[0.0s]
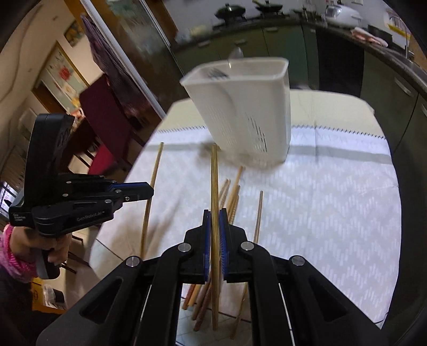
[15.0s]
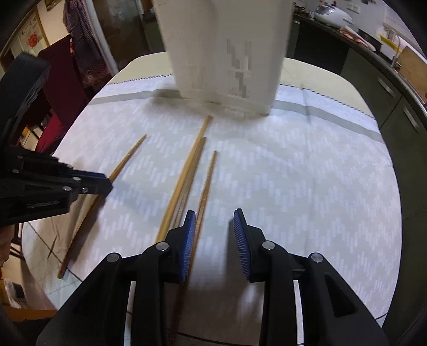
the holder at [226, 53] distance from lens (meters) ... 0.127
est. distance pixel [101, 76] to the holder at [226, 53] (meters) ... 1.225
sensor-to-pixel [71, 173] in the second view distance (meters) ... 0.113
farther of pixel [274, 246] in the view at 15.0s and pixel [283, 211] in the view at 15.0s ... pixel [283, 211] in the view at 15.0s
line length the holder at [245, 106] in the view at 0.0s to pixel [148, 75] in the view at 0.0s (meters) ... 1.097
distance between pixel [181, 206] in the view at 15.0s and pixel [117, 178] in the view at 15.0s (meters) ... 0.084
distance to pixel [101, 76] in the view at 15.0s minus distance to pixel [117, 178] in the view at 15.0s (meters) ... 0.659
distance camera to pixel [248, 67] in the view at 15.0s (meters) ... 0.135
